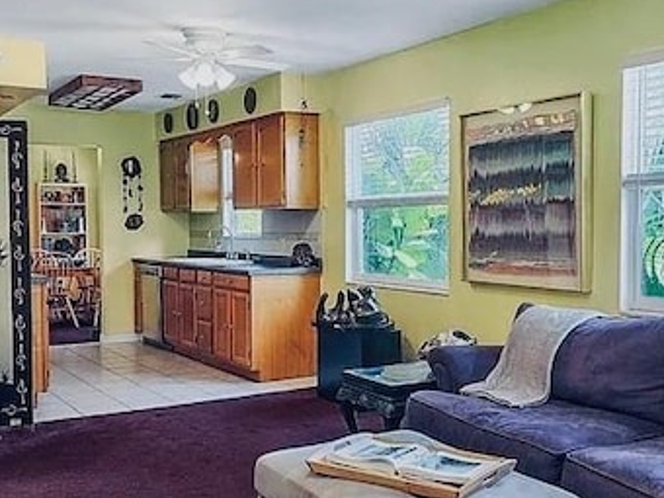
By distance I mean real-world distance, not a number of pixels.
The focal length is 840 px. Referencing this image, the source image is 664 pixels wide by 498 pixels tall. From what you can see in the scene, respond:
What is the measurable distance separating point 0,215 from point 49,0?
1.32 m

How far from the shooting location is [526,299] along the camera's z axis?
16.0ft

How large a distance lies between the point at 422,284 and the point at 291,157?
172 centimetres

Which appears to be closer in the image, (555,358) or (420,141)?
(555,358)

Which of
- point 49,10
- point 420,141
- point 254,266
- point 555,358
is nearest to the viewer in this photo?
point 555,358

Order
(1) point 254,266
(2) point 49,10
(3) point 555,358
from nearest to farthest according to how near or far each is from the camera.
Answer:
(3) point 555,358
(2) point 49,10
(1) point 254,266

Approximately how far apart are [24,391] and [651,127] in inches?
154

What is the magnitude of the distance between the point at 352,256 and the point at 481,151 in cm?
184

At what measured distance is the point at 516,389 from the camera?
12.6 feet

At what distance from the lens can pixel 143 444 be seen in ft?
15.7

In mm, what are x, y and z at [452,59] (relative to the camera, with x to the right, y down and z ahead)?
(793, -1245, 5493)

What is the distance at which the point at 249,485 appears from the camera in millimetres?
4010

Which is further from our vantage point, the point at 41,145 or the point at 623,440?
the point at 41,145

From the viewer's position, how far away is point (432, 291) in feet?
18.8

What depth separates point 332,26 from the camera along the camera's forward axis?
17.4ft

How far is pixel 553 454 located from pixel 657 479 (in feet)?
1.58

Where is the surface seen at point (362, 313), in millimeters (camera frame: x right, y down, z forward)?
(215, 447, 5830)

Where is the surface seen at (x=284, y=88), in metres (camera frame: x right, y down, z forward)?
(-0.38, -1.30, 6.88)

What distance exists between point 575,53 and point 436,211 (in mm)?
1648

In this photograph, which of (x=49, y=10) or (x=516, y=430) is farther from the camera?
(x=49, y=10)

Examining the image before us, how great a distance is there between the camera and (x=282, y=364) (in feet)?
21.9

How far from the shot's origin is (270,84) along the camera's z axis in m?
7.05

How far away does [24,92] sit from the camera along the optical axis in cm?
611
